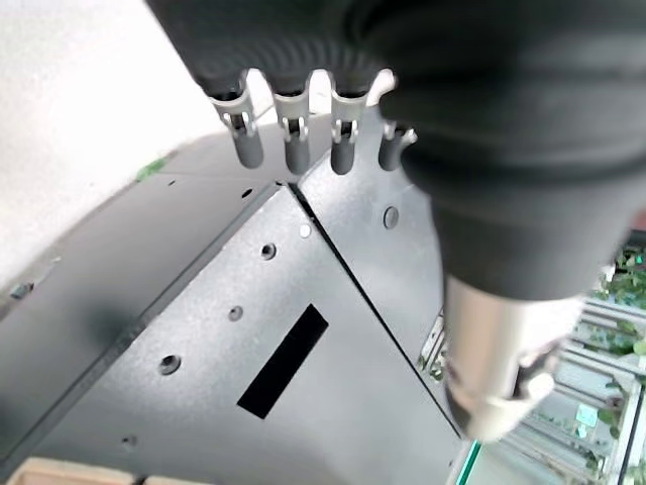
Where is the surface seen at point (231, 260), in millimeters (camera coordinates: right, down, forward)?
(-60, -1, 195)

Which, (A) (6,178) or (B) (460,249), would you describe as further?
(A) (6,178)

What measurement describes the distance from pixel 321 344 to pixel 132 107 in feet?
1.593

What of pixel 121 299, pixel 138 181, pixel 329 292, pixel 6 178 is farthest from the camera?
pixel 138 181

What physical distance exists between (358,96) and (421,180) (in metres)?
0.083

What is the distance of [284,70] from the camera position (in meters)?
0.079

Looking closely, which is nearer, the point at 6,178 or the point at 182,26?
the point at 182,26

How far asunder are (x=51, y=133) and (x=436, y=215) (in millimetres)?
571

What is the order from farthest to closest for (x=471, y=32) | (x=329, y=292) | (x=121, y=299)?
1. (x=329, y=292)
2. (x=121, y=299)
3. (x=471, y=32)

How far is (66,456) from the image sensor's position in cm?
15.2

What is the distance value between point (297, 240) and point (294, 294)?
0.040 metres

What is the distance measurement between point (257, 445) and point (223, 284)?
12.8 cm

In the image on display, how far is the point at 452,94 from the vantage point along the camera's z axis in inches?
1.95

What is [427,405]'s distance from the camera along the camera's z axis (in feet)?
1.396

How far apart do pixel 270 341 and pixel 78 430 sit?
4.34 inches

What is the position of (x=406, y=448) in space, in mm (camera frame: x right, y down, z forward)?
(98, 237, 403)

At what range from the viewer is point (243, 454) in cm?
22.6

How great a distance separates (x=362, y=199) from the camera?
26.7 cm

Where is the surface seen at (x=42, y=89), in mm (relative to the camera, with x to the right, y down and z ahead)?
(-383, -231, 419)

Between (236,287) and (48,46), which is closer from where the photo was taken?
(236,287)

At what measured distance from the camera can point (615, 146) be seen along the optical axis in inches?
1.73

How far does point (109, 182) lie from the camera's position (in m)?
0.490

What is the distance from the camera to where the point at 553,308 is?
0.064m
